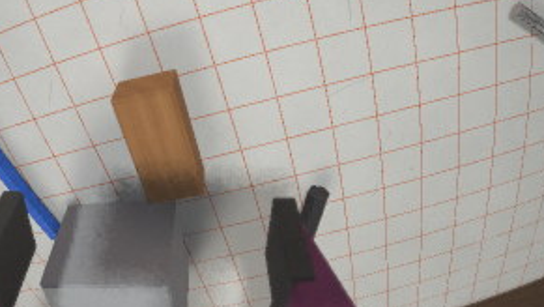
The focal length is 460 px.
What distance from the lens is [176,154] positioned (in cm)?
14.4

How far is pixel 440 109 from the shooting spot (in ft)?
0.545

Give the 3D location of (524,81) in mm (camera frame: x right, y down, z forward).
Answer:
(102, -28, 164)

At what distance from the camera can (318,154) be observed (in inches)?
6.71

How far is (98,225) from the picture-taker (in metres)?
0.159

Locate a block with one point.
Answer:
(159, 137)

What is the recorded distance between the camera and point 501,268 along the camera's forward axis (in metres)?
0.227

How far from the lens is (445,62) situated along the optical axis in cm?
15.6

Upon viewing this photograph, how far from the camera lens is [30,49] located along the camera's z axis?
0.439 ft

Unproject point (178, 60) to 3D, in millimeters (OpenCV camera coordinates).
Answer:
(-30, -30, 144)

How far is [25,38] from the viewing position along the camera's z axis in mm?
131
